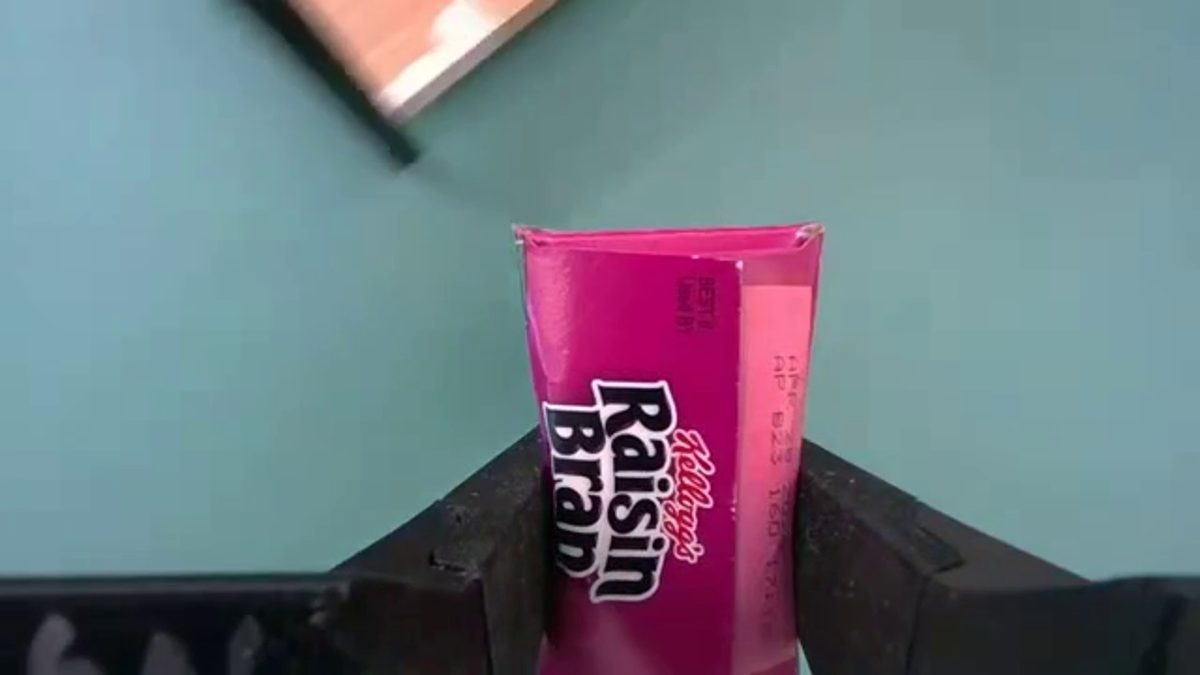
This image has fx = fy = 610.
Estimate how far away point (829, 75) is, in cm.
24.5
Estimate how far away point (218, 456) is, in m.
0.218
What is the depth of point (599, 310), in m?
0.077
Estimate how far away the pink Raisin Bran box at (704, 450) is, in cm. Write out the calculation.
Real size ≈ 3.4 cm
Endpoints: (547, 452), (798, 449)
Apparent size = √((798 − 547)² + (452 − 449)²) = 251 px
Depth = focal length × real size ÷ apparent size = 610 × 3.4 ÷ 251 = 8.3 cm
